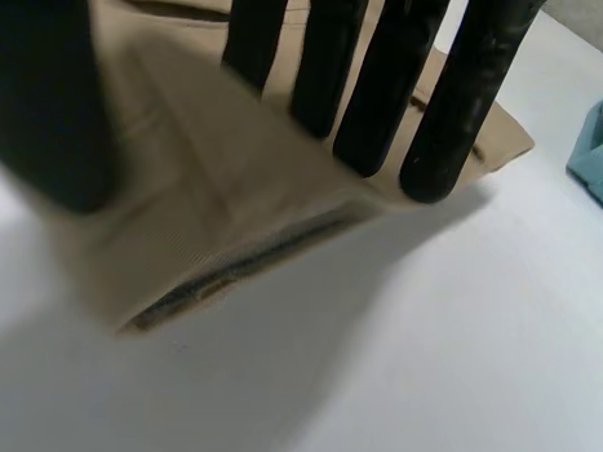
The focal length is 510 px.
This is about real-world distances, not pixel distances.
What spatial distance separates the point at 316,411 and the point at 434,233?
99 mm

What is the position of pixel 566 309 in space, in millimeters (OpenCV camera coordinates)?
(106, 33, 213)

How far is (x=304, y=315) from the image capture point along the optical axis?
0.15 meters

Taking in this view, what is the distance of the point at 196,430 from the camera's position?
0.12 m

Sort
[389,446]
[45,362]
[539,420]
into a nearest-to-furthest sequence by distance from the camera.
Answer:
[45,362] < [389,446] < [539,420]

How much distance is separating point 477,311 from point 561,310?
0.05 meters

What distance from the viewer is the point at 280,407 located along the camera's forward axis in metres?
0.13

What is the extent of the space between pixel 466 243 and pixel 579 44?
1.676ft

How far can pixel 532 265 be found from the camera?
223 millimetres

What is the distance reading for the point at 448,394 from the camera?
156 millimetres

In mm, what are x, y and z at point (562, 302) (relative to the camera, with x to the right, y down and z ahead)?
(105, 31, 214)

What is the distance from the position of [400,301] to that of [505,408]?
0.145 ft

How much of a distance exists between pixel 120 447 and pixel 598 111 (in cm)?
41.5

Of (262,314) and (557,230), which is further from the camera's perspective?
(557,230)

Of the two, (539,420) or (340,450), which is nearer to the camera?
(340,450)

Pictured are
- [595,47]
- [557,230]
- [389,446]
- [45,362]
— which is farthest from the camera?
[595,47]

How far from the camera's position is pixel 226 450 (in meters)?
0.12

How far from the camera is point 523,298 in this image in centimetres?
20.4

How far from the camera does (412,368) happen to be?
155 millimetres

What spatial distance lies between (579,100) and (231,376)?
41.0 centimetres

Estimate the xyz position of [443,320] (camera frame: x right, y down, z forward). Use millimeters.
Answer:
(47, 32, 175)

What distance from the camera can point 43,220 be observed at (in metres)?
0.13

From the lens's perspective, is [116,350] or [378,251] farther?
[378,251]
